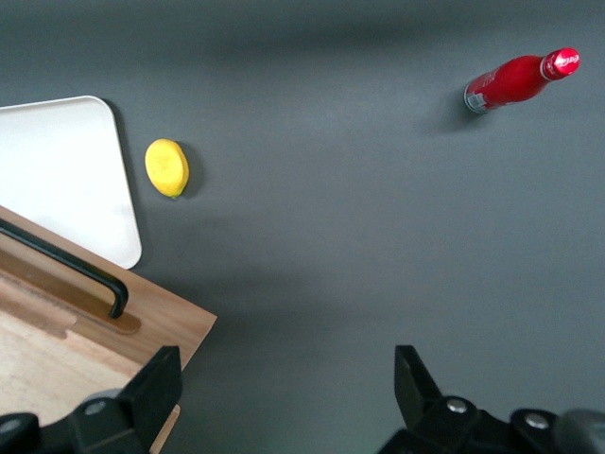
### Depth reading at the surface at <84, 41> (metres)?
In camera coordinates, the surface at <84, 41> has a depth of 0.53 m.

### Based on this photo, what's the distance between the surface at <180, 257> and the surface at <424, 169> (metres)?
As the crow flies, the surface at <180, 257> to the surface at <424, 169> is 0.41 m.

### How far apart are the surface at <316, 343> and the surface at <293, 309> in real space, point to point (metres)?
The actual distance between the surface at <316, 343> and the surface at <293, 309> is close to 0.07 m.

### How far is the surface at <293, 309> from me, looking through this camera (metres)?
Seen from the camera, the surface at <293, 309> lies at a depth of 0.60 m.

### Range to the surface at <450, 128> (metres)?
Seen from the camera, the surface at <450, 128> lies at a depth of 0.56 m.

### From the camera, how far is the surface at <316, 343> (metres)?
From where the picture was taken, the surface at <316, 343> is about 0.61 m away.

